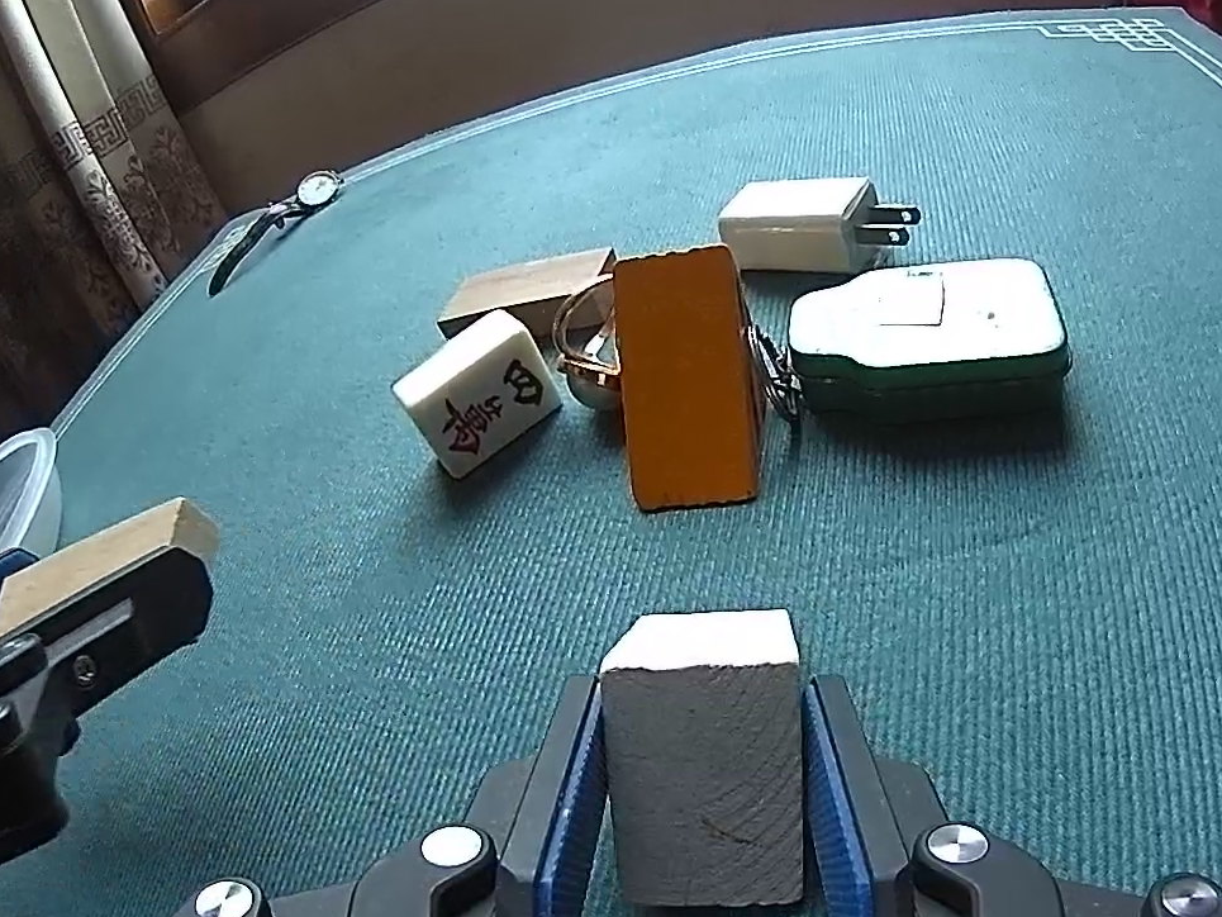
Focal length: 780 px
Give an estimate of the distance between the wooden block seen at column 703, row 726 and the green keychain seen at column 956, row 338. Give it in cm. ~10.3cm
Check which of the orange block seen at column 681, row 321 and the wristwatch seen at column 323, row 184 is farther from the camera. That would be the wristwatch.
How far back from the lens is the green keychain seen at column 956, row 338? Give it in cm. 16.3cm or so.
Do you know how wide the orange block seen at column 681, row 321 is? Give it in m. Around 0.031m, I'd say.
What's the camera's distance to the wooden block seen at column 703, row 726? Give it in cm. Roughly 10.8cm.
